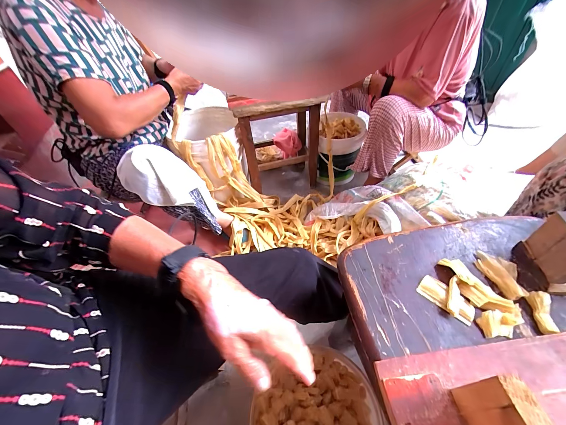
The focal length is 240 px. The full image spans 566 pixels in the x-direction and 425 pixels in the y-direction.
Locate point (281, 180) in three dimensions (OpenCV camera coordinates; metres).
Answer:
(-0.010, -0.167, 1.251)

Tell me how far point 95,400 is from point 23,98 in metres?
1.405

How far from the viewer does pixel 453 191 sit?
0.759m

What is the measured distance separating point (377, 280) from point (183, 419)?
0.535m

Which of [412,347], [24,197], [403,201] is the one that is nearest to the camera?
[24,197]

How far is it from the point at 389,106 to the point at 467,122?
0.394 meters

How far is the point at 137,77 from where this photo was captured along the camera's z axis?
750mm

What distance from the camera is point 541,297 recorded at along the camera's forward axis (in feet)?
1.112

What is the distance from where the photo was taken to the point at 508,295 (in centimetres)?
35.0

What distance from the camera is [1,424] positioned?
17.4 centimetres

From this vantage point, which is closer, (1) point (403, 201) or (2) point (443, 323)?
(2) point (443, 323)

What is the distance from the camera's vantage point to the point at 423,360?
29.7 centimetres

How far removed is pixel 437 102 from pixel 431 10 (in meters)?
0.272

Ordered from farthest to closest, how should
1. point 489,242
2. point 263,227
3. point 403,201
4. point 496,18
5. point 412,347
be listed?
1. point 496,18
2. point 263,227
3. point 403,201
4. point 489,242
5. point 412,347

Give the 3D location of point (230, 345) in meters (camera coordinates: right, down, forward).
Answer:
(-0.052, 0.132, 0.239)

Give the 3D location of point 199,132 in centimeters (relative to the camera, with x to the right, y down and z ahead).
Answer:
(-36.9, -35.5, 106.1)

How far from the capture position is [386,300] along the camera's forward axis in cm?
36.0

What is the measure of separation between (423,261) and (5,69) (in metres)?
1.607

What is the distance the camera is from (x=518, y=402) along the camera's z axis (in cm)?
19.5

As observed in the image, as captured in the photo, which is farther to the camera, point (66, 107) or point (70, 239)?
point (66, 107)

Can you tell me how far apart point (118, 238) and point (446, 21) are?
102.4 centimetres

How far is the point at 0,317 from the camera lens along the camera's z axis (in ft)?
0.614

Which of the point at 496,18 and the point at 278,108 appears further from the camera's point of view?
the point at 496,18
